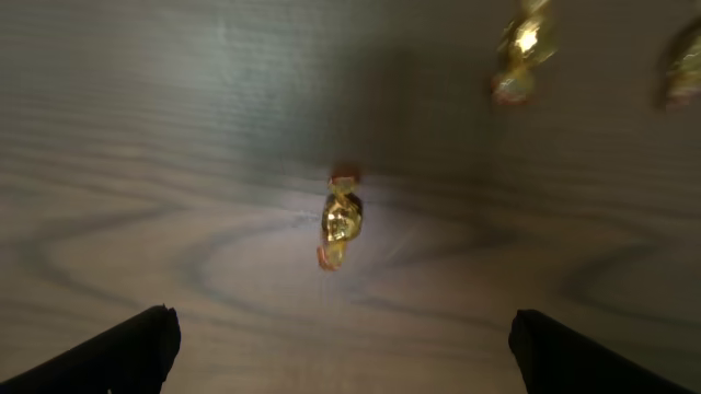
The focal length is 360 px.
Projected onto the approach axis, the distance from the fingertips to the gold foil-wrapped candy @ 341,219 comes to 8.7 cm.
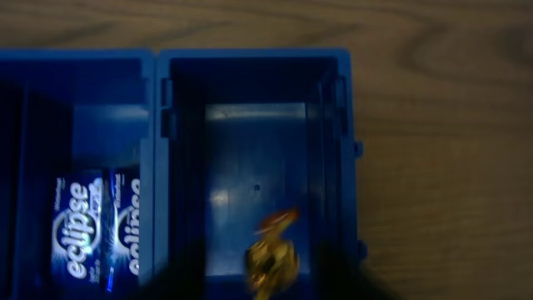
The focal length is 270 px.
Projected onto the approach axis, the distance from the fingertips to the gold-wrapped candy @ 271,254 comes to 4.6 cm.
